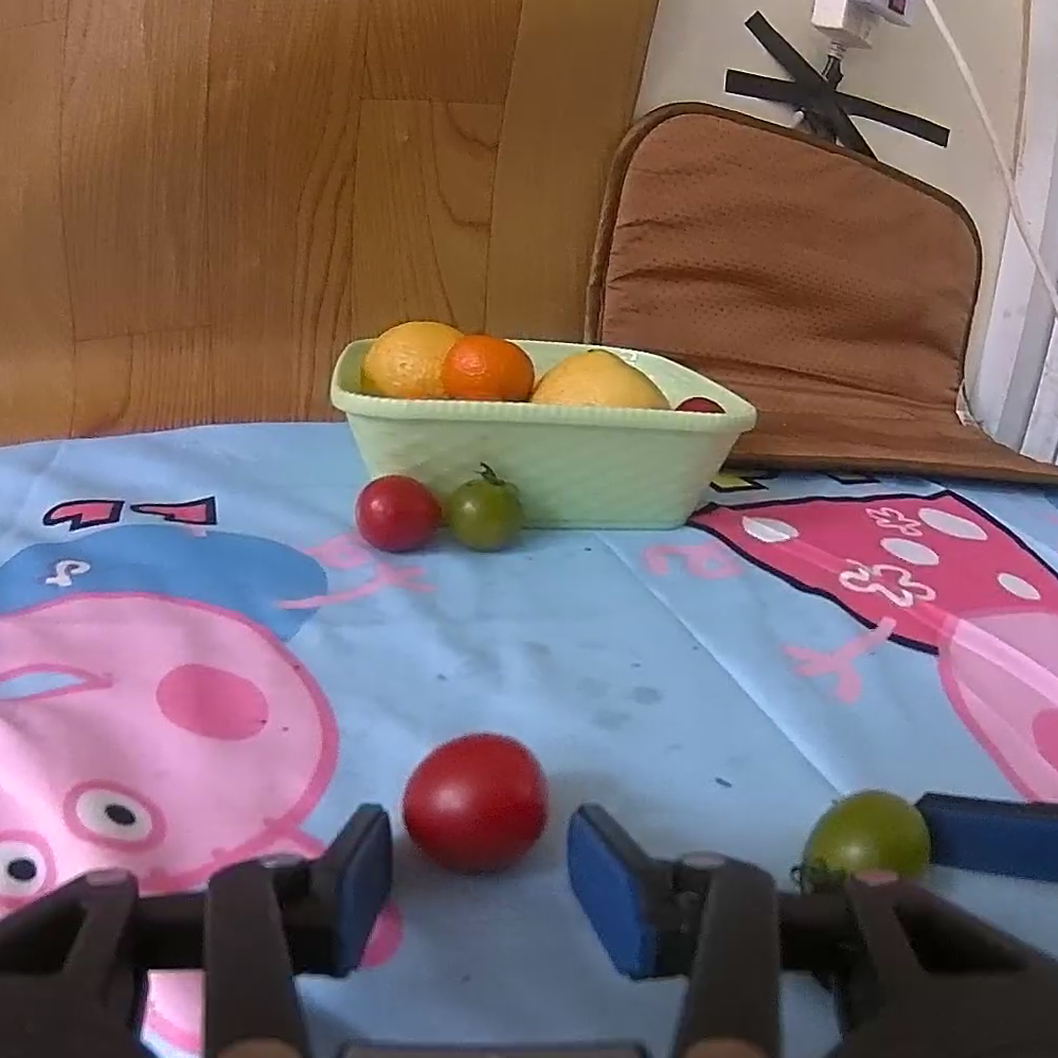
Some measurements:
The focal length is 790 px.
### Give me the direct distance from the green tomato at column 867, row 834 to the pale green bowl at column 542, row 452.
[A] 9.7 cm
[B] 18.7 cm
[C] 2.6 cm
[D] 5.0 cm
[B] 18.7 cm

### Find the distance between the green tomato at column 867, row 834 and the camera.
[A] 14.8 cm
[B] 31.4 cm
[A] 14.8 cm

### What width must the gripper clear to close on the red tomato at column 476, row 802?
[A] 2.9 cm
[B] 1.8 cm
[A] 2.9 cm

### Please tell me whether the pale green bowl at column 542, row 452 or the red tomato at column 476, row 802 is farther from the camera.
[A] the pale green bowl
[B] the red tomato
[A] the pale green bowl

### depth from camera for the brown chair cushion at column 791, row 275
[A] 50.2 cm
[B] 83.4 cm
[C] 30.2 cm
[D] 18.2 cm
[A] 50.2 cm

